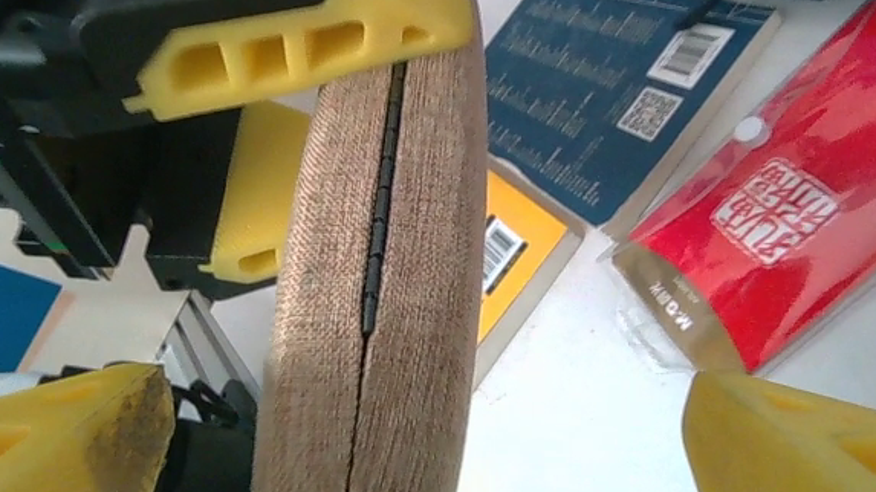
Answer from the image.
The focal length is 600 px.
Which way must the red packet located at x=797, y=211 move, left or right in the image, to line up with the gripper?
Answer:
left
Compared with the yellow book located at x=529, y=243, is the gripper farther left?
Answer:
yes
